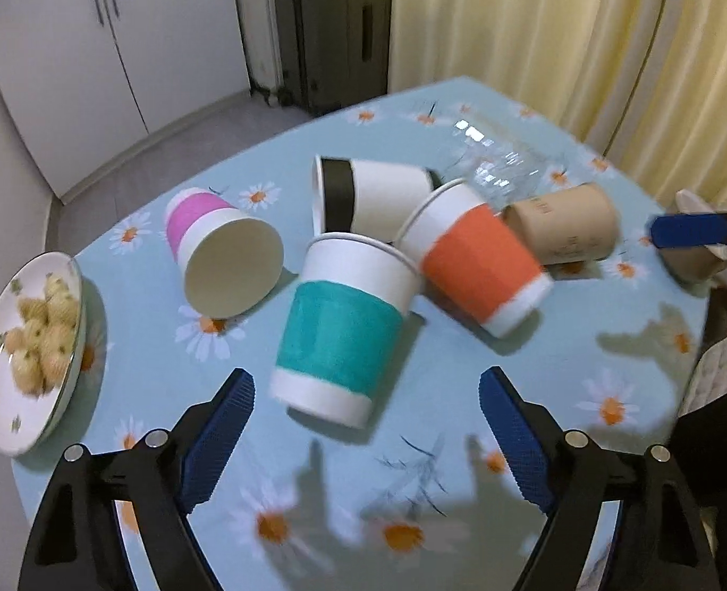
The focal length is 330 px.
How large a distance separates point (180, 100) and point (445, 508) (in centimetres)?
152.0

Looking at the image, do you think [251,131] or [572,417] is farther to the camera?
[251,131]

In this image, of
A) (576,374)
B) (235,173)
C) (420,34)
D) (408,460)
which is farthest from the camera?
(420,34)

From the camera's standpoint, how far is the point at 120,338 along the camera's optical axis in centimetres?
21.4

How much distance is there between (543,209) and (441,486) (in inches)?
7.97

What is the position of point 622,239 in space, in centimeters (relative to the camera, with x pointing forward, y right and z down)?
(27.1, 28.0, -5.9)

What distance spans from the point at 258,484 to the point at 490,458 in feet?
0.467

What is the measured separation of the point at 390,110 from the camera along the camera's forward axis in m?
0.378

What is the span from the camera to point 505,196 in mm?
243

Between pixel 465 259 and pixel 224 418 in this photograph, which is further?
pixel 465 259

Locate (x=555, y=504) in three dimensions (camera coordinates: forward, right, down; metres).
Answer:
(0.053, 0.043, 0.047)

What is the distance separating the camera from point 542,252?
215 millimetres

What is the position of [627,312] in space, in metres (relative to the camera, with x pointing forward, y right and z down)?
(0.226, 0.237, 0.017)

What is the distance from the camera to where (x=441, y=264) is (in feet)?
0.645

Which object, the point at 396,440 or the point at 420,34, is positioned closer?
the point at 396,440

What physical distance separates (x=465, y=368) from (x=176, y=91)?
4.762ft

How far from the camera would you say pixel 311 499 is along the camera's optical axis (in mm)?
165

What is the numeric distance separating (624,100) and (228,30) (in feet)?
4.653

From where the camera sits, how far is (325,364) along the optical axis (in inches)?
5.98

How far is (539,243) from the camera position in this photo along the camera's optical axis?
0.211 m

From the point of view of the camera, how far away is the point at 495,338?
218 millimetres

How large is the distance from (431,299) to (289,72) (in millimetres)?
1192

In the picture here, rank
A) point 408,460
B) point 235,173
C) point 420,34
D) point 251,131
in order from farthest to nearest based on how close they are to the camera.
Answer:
point 251,131 > point 420,34 > point 235,173 > point 408,460
